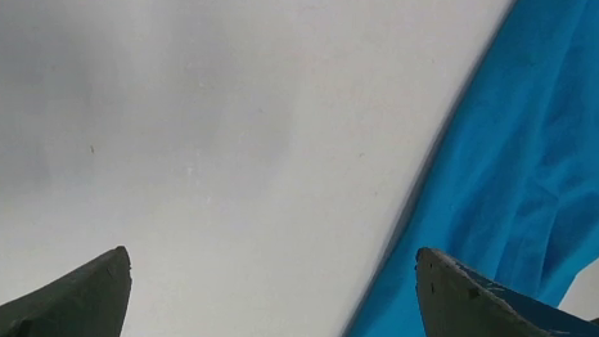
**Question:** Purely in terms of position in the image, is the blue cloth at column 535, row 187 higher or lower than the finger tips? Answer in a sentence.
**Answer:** The blue cloth at column 535, row 187 is higher in the image.

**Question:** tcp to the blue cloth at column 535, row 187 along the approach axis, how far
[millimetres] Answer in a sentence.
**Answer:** The gripper's remaining advance to be level with the blue cloth at column 535, row 187 is 105 millimetres.

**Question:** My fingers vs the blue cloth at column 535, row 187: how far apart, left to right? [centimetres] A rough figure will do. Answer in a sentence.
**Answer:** To be in line with the blue cloth at column 535, row 187, the fingertips should slide 15 centimetres right.

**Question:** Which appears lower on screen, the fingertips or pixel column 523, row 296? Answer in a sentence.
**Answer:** In the photo, pixel column 523, row 296 appears lower than the fingertips.

